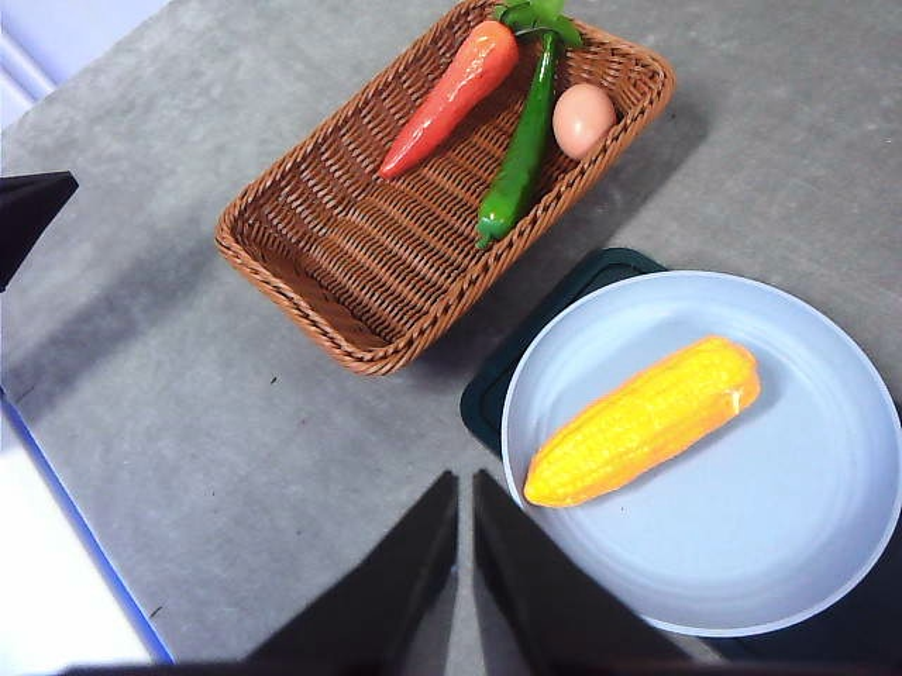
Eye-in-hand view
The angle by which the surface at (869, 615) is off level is 1°.
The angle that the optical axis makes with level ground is 59°.
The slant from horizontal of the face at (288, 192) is 74°.
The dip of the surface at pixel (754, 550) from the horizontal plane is 2°.
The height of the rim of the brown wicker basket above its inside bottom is 5.2 centimeters.
